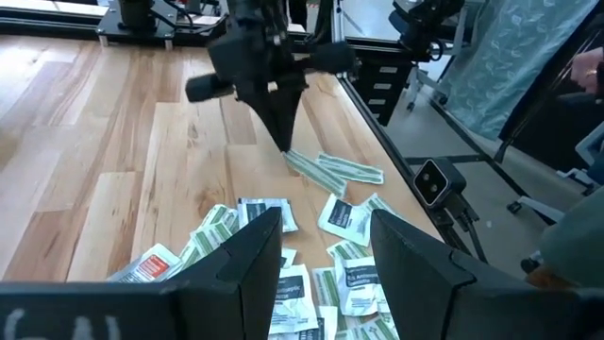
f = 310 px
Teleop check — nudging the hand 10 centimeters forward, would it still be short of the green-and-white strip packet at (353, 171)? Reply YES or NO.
YES
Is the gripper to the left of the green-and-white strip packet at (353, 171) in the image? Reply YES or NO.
YES
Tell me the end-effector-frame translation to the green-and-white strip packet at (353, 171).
right: 5.3 centimeters, down: 7.9 centimeters, forward: 27.7 centimeters
